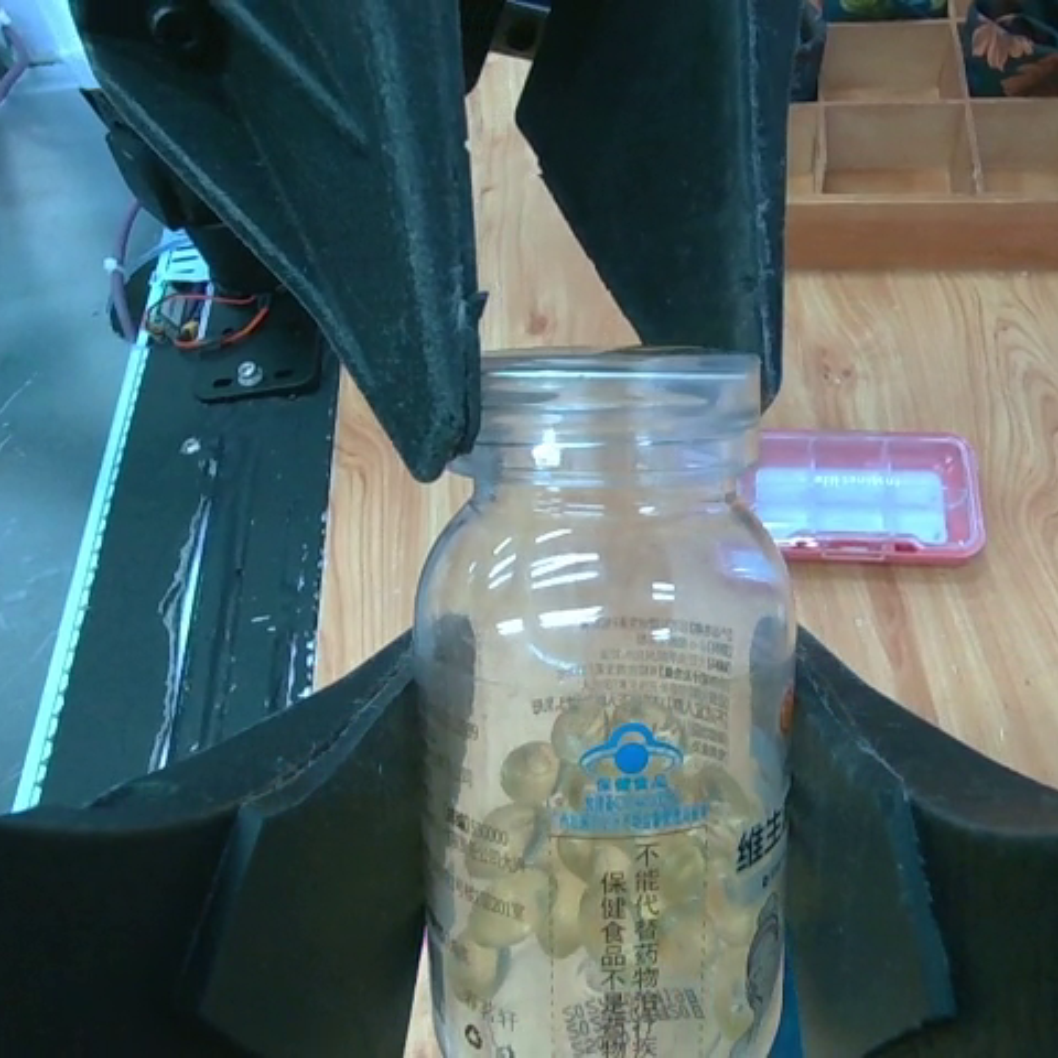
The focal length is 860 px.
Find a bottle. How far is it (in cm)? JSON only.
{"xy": [605, 638], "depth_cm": 9.5}
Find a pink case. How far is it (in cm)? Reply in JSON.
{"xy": [840, 497], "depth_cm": 40.9}
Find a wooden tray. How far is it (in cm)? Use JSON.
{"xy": [913, 175], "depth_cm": 53.3}
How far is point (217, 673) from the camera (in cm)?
39.7
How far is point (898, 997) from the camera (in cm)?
7.0
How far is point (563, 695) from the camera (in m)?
0.095
